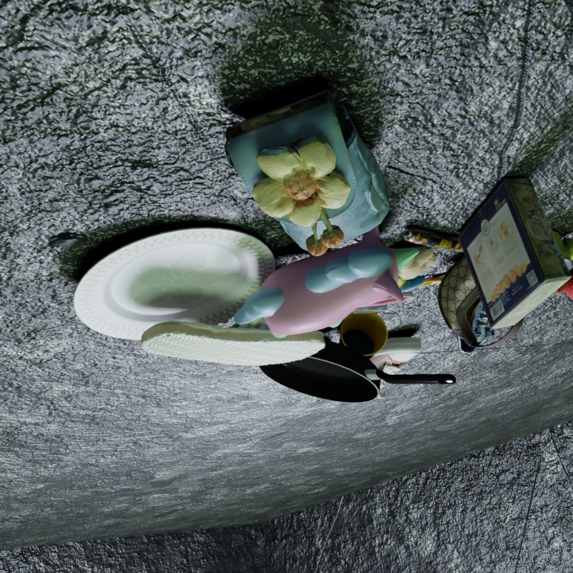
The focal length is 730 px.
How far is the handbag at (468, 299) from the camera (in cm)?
106.2
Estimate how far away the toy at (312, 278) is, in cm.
91.3
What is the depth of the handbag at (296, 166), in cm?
69.4
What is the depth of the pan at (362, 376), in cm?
115.5
